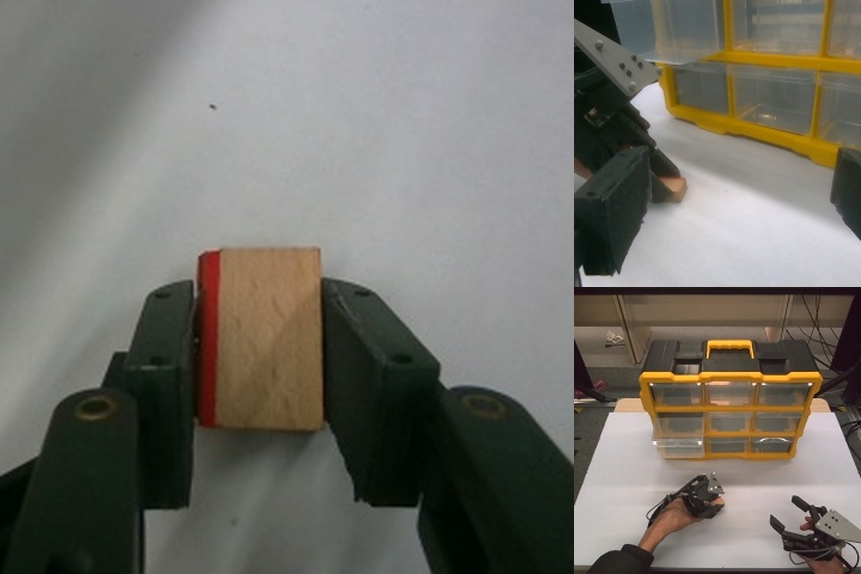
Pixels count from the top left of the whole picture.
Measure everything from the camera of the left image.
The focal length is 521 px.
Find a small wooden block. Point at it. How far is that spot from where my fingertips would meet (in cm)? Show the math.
Where the fingertips would meet: pixel (259, 322), depth ~ 11.4 cm
Small wooden block: pixel (259, 335), depth ~ 8.7 cm
Ahead = object depth - fingertip depth = 8.7 - 11.4 = -2.7 cm
Right of the fingertips ~ -0.2 cm
Down from the fingertips ~ 0.1 cm
Total distance = sqrt(ahead**2 + right**2 + down**2) = sqrt((-2.7)**2 + (-0.2)**2 + 0.1**2) = 2.7 cm
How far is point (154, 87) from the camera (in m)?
0.135
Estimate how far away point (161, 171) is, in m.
0.128
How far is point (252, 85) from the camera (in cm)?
13.3
